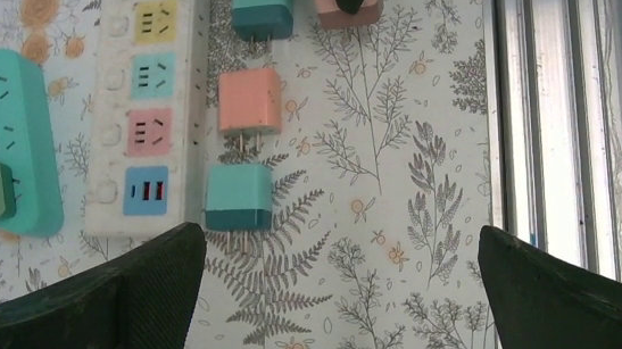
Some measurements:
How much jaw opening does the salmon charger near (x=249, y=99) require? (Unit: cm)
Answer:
My estimate is 4.4 centimetres.
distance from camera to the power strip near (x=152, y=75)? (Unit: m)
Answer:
Close to 0.321 metres.
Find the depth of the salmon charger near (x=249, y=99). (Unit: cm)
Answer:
About 30.7 centimetres.
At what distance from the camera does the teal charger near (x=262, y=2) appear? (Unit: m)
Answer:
The camera is 0.316 metres from the teal charger near (x=262, y=2).
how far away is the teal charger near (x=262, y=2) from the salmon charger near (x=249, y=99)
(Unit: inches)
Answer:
The distance is about 2.8 inches.
